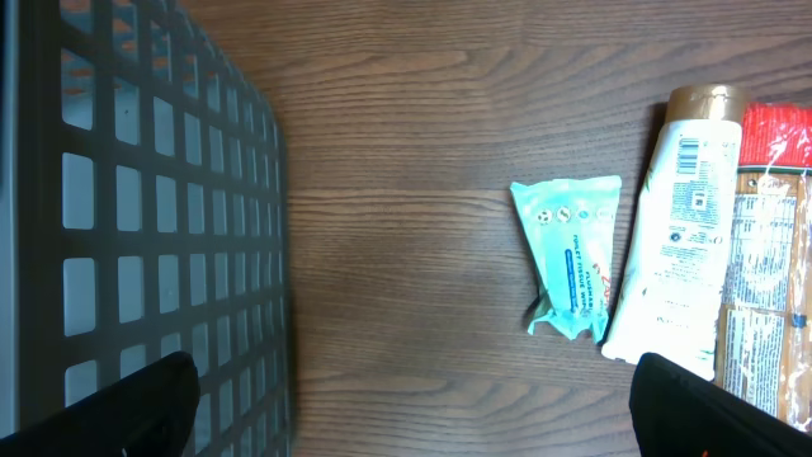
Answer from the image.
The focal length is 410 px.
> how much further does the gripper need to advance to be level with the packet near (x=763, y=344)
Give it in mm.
152 mm.
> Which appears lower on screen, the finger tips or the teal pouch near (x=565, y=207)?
The finger tips.
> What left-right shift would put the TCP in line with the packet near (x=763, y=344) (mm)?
Right: 251 mm.
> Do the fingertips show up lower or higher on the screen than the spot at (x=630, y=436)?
Higher.
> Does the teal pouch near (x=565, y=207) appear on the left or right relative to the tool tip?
Right.
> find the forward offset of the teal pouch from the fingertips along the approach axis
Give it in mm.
220 mm.
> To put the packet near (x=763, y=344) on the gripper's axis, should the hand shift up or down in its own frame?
Down.
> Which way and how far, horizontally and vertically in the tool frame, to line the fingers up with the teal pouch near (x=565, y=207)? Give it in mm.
Right: 121 mm, then down: 51 mm.
